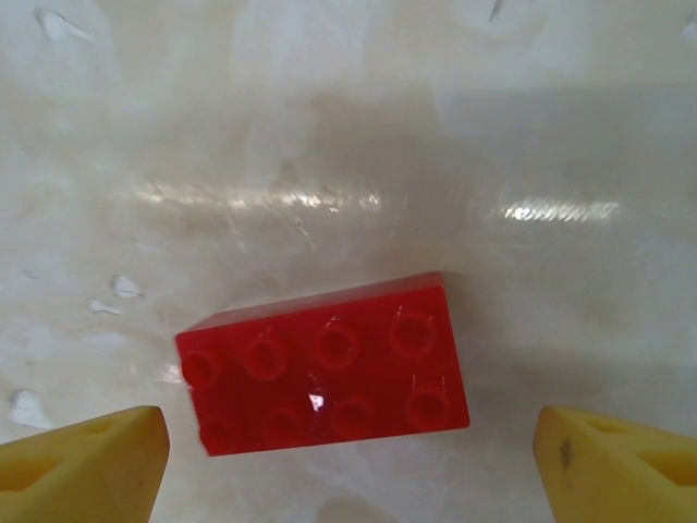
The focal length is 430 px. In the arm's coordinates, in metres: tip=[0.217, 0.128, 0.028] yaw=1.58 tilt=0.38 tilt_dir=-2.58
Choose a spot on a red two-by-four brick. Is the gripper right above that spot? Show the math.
Red two-by-four brick: pixel (327, 366)
Going straight down, the gripper lands at: (351, 428)
Offset right in the picture ≈ -0.005 m
Offset up in the picture ≈ 0.015 m
Picture right, in the arm's axes = (cos(yaw), sin(yaw)) = (cos(1.58), sin(1.58)) = (-0.009, 1.000)
Picture up, in the arm's axes = (-sin(yaw), cos(yaw)) = (-1.000, -0.009)
Move = offset right * picture right + offset up * picture up = -0.005 * (-0.009, 1.000) + 0.015 * (-1.000, -0.009) = (-0.015, -0.005) m
New position = tip + move = (0.217, 0.128) + (-0.015, -0.005) = (0.202, 0.123) m
Length of the move = sqrt((-0.015)^2 + (-0.005)^2) = 0.016 m
Lined up (within 0.02 m)? 0.016 < 0.02, so yes
